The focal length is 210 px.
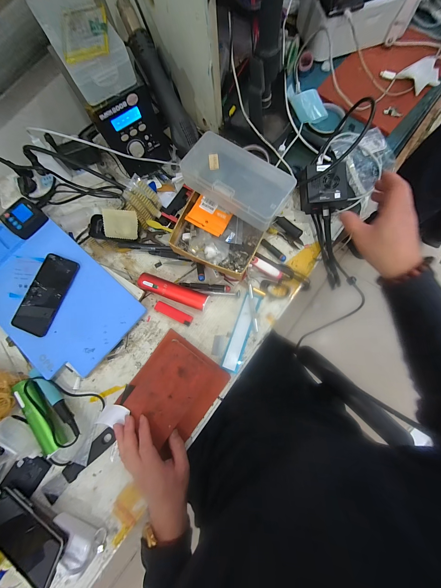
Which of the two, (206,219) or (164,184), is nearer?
(206,219)

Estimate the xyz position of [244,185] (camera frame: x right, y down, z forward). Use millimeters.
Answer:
(43, -195, 379)

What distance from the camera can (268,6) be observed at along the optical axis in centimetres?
31.0

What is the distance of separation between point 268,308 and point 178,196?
12.40 inches

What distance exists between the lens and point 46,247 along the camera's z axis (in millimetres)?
454

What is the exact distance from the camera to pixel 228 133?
19.51 inches

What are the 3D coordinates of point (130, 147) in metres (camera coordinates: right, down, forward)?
(-0.181, -0.293, 0.422)

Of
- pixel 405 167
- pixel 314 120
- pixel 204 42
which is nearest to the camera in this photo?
pixel 204 42

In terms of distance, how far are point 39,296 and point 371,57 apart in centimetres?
113.9

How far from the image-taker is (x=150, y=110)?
39.2cm

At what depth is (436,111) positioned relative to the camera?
1.683ft

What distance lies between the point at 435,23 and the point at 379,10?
8.86 inches

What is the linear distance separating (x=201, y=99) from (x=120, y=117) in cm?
19.4

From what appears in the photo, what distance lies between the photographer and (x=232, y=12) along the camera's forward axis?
33.0 centimetres

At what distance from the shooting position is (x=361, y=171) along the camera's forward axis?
17.63 inches

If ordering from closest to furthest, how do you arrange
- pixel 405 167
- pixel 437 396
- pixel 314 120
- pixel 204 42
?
1. pixel 437 396
2. pixel 204 42
3. pixel 314 120
4. pixel 405 167

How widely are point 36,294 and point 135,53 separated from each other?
68.9cm

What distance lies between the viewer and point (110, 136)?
1.268 ft

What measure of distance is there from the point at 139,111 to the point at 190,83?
0.148m

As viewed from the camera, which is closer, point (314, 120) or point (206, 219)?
point (206, 219)

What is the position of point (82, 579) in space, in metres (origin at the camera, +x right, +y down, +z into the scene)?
(-0.230, 0.476, 0.352)

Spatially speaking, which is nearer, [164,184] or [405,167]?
[164,184]

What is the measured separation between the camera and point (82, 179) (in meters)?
0.484
